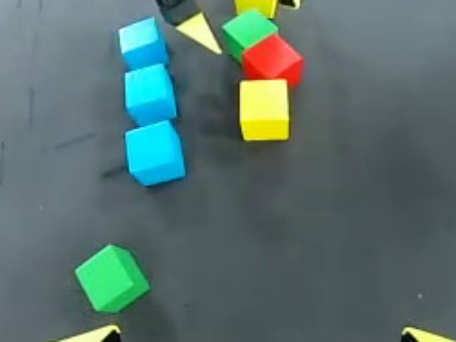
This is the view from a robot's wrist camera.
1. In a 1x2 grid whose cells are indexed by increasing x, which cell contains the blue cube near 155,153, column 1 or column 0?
column 0
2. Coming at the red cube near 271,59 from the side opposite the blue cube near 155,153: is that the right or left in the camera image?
right
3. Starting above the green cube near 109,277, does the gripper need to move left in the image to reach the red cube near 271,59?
no
